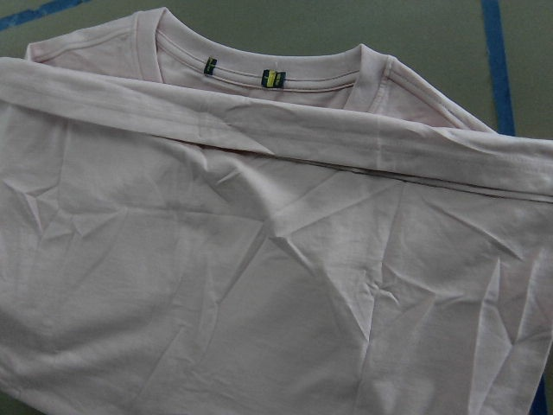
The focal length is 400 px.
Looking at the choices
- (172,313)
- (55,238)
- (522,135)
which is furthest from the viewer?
(55,238)

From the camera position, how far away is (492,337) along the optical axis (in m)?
0.26

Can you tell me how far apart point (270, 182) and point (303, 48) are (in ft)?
0.32

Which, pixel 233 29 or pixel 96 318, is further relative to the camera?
pixel 96 318

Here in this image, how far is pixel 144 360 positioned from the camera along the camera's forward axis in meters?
0.33

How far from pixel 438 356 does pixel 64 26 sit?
1.254 feet

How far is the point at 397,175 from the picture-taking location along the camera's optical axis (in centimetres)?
27.1

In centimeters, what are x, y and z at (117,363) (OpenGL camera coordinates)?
(-13.3, -13.2, -33.4)

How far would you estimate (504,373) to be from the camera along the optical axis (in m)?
0.26

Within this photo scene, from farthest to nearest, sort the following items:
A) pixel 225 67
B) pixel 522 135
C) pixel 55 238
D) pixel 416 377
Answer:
pixel 55 238
pixel 225 67
pixel 416 377
pixel 522 135

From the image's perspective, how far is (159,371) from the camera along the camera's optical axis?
0.33 metres

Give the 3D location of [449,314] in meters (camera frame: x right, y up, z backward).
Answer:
(0.115, -0.072, -0.268)

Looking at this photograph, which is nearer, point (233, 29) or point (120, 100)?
point (233, 29)

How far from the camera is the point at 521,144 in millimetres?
251

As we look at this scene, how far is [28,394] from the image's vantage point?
14.06 inches

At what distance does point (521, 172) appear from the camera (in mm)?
252

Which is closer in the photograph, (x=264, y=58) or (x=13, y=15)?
(x=264, y=58)

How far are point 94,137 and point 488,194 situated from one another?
298mm

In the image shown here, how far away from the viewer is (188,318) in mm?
316

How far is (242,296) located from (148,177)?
119mm

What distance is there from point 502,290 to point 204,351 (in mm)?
219

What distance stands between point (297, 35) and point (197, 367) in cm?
26.2

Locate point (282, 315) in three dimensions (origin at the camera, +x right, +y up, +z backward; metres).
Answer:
(0.004, -0.081, -0.296)
